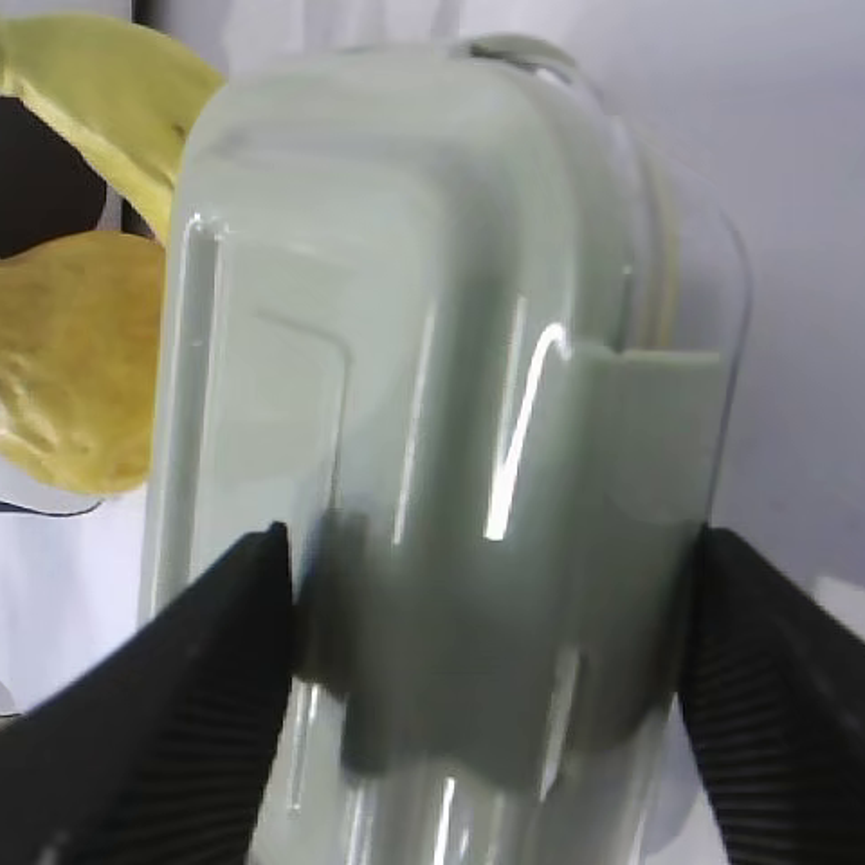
how much further forward from the jaw tips to the yellow skin located at 42,337
A. 335 mm
B. 115 mm
C. 196 mm
D. 570 mm
B.
how much further forward from the jaw tips to the banana located at 110,81
A. 45 mm
B. 89 mm
B.
Distance and direction, both horizontal and vertical, from the gripper's aim to the banana located at 110,81?
A. 72 mm left, 58 mm up
B. 72 mm right, 58 mm up
C. 72 mm right, 58 mm down
D. 72 mm left, 58 mm down
A.
